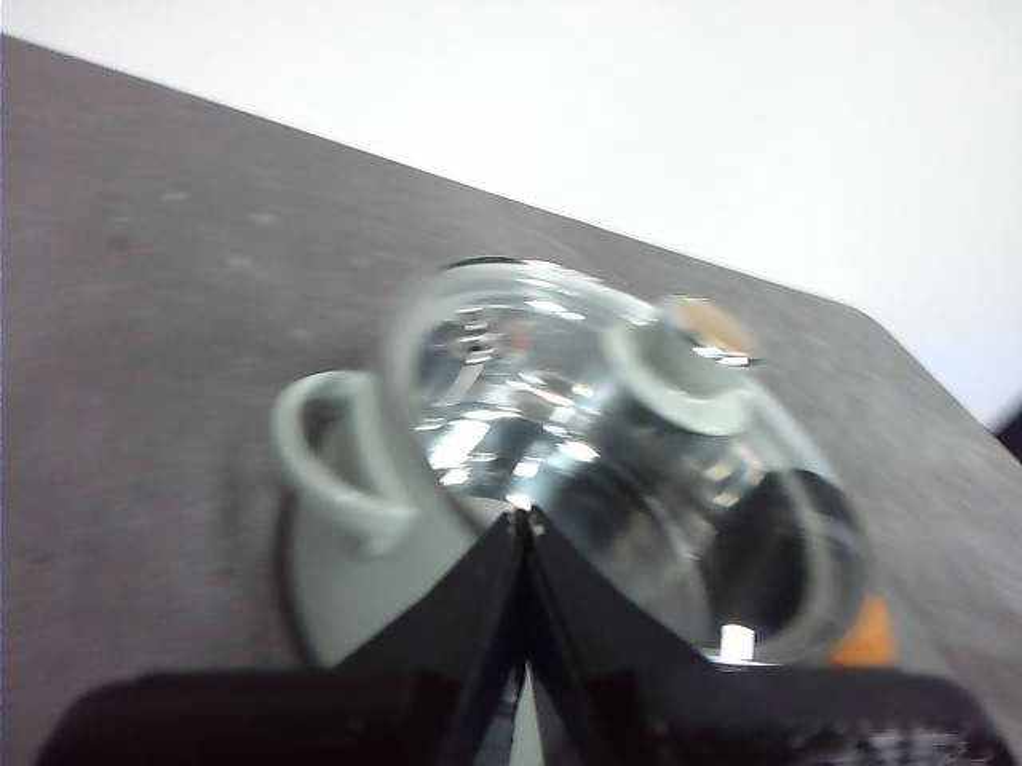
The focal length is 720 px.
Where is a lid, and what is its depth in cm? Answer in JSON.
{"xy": [580, 399], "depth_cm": 42.1}
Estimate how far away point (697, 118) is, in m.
0.869
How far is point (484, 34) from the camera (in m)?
0.727
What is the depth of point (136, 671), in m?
0.287
